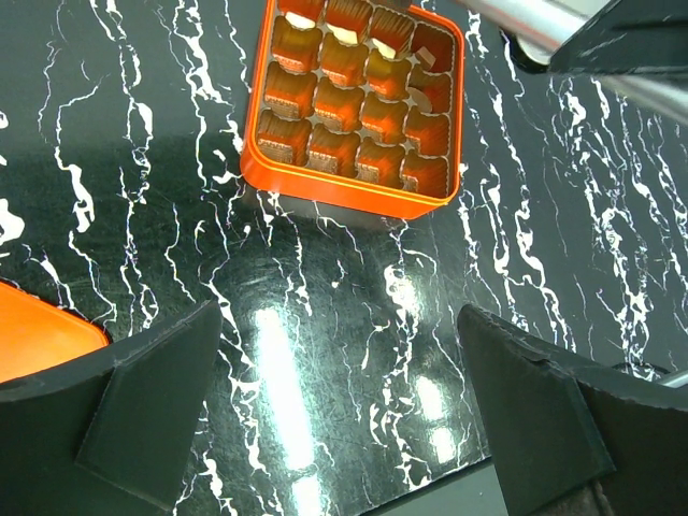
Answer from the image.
In the left-right direction, the orange lid at [41, 338] is displaced from the claw by 21cm left.
